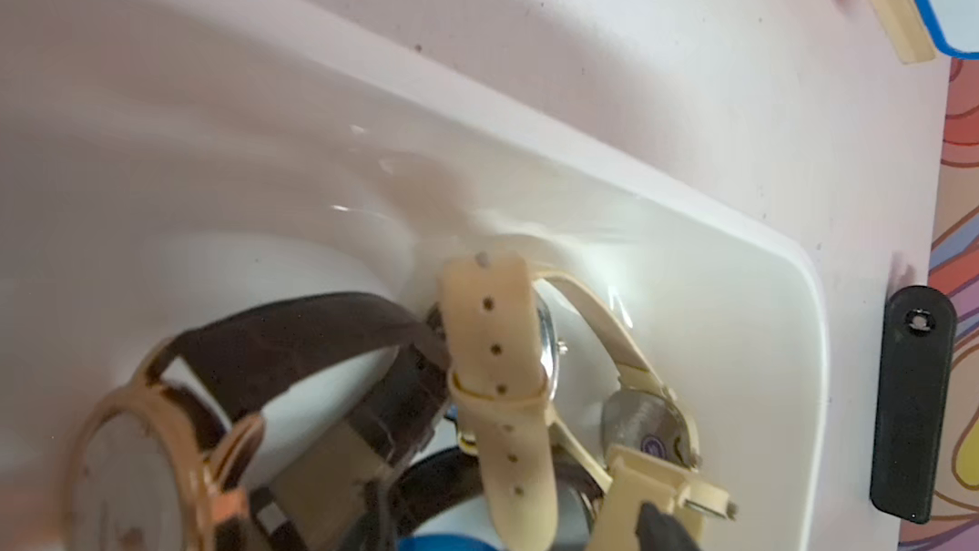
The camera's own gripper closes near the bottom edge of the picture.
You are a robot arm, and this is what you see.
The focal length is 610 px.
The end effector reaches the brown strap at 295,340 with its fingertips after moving four centimetres left, two centimetres up and two centimetres forward.
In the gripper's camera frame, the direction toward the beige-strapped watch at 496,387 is up.
